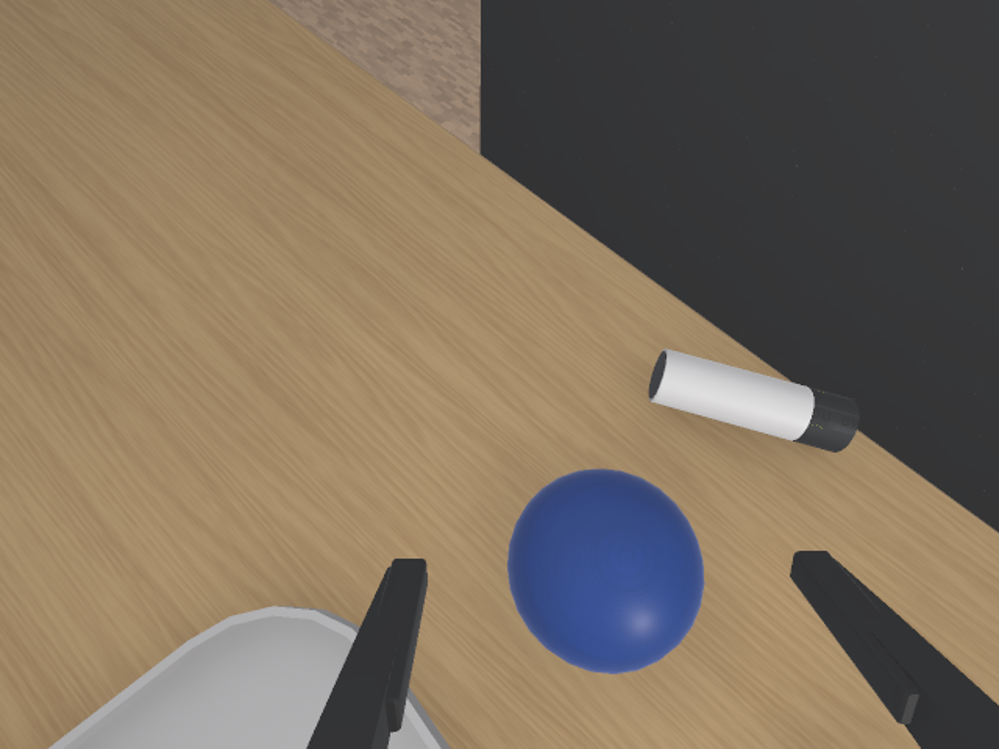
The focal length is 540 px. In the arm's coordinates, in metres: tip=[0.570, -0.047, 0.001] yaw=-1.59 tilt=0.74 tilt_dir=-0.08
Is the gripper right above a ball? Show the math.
Ball: at (606, 570)
Where the gripper would land if lowered vertically: (596, 570)
Offset right in the image: about 0.002 m
Offset up in the image: about -0.001 m
Image right, in the arm's axes = (cos(yaw), sin(yaw)) = (cos(-1.59), sin(-1.59)) = (-0.019, -1.000)
Image up, in the arm's axes = (-sin(yaw), cos(yaw)) = (1.000, -0.019)
Move = offset right * image right + offset up * image up = 0.002 * (-0.019, -1.000) + (-0.001) * (1.000, -0.019) = (-0.001, -0.002) m
Goal = tip + move = (0.570, -0.047) + (-0.001, -0.002) = (0.569, -0.049) m
Distance to move = sqrt((-0.001)^2 + (-0.002)^2) = 0.002 m
Lined up (within 0.02 m)? 0.002 < 0.02, so yes
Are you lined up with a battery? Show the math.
Battery: at (754, 401)
Where the gripper would land if lowered vertically: (596, 570)
Offset right in the image: about 0.070 m
Offset up in the image: about 0.057 m
Image right, in the arm's axes = (cos(yaw), sin(yaw)) = (cos(-1.59), sin(-1.59)) = (-0.019, -1.000)
Image up, in the arm's axes = (-sin(yaw), cos(yaw)) = (1.000, -0.019)
Move = offset right * image right + offset up * image up = 0.070 * (-0.019, -1.000) + 0.057 * (1.000, -0.019) = (0.056, -0.071) m
Goal = tip + move = (0.570, -0.047) + (0.056, -0.071) = (0.626, -0.118) m
Distance to move = sqrt(0.056^2 + (-0.071)^2) = 0.090 m
Lined up (within 0.02 m)? 0.090 >= 0.02, so no
